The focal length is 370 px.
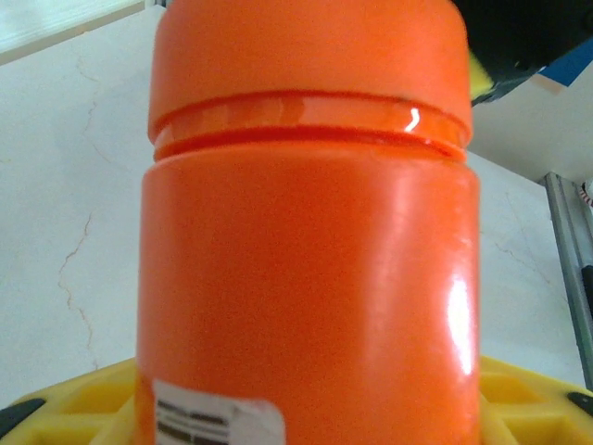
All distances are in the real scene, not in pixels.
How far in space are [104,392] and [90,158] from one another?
0.351 meters

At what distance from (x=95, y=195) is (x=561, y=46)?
350mm

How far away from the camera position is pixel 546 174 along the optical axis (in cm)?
62.0

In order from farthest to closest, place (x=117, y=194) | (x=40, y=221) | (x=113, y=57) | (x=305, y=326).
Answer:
1. (x=113, y=57)
2. (x=117, y=194)
3. (x=40, y=221)
4. (x=305, y=326)

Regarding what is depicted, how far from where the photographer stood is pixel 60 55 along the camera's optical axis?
449 millimetres

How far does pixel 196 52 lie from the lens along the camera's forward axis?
58 mm

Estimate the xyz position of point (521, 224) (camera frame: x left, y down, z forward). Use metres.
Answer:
(-0.306, 0.004, 0.493)

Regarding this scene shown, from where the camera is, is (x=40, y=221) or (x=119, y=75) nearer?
(x=40, y=221)

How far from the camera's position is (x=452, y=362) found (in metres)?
0.056

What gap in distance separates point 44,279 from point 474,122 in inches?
24.66

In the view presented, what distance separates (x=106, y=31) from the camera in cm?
51.0

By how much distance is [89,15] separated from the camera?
1.696ft

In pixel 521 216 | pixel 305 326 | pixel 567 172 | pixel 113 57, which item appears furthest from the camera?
pixel 567 172

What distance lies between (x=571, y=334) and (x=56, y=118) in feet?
1.962

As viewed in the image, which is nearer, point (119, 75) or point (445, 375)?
point (445, 375)

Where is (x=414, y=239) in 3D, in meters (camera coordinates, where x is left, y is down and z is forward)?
(-0.017, 0.003, 0.054)

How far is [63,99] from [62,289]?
0.793 ft

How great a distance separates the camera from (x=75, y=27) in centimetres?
50.1

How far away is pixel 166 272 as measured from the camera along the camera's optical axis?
0.058 meters

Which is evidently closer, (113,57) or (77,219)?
(77,219)

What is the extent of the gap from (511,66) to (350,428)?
4.84 inches

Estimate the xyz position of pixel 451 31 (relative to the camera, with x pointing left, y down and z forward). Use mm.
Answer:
(-26, -32, 60)

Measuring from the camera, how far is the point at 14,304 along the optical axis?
25.7cm
